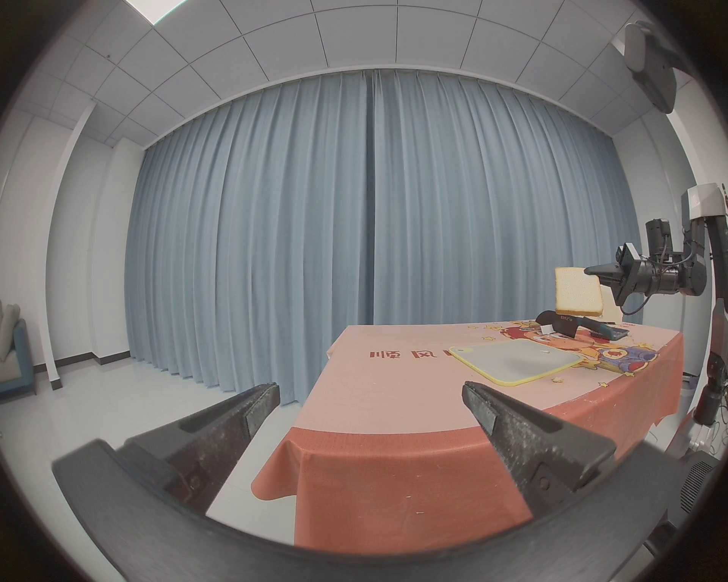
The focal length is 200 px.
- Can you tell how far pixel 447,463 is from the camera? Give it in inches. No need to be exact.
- about 5 inches
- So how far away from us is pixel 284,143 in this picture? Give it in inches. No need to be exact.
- about 49 inches
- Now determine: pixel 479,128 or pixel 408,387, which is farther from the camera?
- pixel 479,128
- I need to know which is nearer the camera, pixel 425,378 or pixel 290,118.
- pixel 425,378
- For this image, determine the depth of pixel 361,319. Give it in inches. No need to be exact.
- about 47 inches
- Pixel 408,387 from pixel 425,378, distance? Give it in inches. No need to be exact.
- about 2 inches
